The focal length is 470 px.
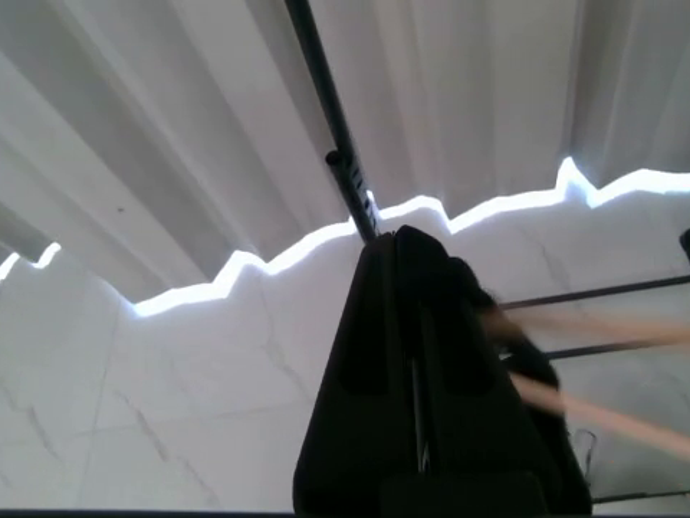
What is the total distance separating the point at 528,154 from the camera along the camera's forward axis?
1284mm

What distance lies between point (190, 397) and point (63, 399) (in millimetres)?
396

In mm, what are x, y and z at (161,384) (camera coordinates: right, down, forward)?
(-508, 351, 1322)

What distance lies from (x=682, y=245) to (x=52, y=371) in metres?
1.785

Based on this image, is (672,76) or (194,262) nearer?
(672,76)

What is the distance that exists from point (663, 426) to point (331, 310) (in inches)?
32.42

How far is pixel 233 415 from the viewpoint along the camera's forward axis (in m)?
1.236

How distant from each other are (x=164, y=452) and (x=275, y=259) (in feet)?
1.961

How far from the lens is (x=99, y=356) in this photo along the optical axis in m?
1.408

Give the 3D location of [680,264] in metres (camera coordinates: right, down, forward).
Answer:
(0.846, 0.013, 1.157)

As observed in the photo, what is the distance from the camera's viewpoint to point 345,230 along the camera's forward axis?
4.610 feet

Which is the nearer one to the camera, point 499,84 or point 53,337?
point 499,84

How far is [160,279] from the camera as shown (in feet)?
4.861

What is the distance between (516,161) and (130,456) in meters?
1.307

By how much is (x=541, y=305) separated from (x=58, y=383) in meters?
1.375

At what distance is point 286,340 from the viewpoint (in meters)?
1.304

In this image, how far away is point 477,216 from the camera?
53.42 inches

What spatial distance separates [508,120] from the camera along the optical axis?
1190 millimetres

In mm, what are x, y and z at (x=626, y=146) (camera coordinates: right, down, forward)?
(743, -298, 1219)

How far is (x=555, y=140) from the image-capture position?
1237mm
